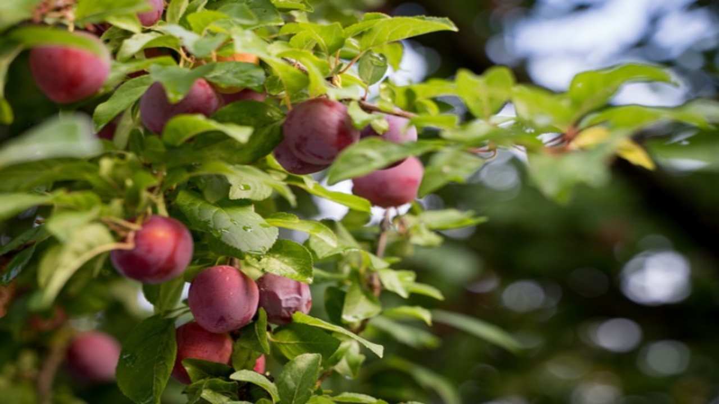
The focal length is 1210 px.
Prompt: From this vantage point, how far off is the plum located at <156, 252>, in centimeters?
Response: 60.9 centimeters

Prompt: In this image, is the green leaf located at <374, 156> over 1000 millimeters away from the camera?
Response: no

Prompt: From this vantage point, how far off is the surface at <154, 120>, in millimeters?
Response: 661 millimeters

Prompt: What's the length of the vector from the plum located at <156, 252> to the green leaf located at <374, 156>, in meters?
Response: 0.120 meters

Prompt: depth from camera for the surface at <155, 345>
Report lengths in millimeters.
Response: 738 millimeters

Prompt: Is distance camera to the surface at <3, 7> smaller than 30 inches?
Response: yes

